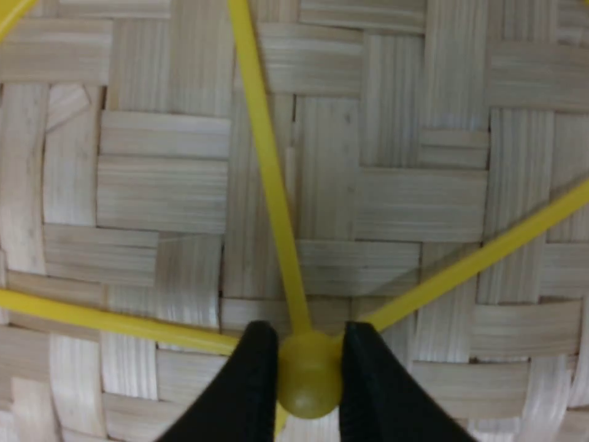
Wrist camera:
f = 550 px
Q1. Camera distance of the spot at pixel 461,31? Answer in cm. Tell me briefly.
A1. Close to 12.7 centimetres.

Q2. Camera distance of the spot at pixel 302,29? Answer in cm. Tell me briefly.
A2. Close to 12.8 centimetres.

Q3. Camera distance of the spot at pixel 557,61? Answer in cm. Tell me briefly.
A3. Close to 12.9 centimetres.

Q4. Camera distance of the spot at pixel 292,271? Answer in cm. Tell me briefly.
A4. Close to 12.5 centimetres.

